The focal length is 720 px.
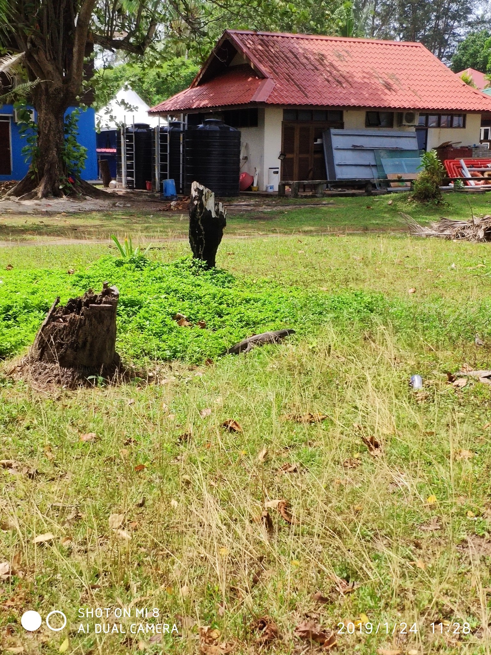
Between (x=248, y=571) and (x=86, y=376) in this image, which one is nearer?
(x=248, y=571)

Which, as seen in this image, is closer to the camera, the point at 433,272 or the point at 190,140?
the point at 433,272

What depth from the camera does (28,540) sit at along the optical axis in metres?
3.28

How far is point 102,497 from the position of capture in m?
3.69

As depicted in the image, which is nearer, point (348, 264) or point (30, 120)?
point (348, 264)

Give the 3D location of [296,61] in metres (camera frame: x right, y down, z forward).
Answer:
(1.89, -9.84, 26.83)

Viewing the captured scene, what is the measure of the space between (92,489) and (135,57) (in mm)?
23734

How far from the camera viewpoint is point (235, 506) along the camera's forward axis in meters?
3.57

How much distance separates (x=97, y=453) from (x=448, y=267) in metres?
7.11

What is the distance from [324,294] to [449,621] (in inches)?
219

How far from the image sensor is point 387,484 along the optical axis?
3777 millimetres

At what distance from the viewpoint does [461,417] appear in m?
4.64

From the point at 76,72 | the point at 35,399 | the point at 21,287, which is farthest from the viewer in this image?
the point at 76,72

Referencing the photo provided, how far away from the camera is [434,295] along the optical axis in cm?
819

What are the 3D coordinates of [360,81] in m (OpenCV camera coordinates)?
(4.35, -9.30, 27.38)

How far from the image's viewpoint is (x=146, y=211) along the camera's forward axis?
19172mm

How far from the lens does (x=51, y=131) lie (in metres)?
21.3

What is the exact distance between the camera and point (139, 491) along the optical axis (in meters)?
3.76

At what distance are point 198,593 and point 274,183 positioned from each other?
2346cm

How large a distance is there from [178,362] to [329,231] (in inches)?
362

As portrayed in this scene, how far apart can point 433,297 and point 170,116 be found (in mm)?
26124

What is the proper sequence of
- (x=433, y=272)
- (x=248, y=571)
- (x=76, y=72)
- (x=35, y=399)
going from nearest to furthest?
(x=248, y=571)
(x=35, y=399)
(x=433, y=272)
(x=76, y=72)

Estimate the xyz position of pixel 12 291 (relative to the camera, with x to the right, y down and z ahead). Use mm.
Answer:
(-2453, -376, 7648)
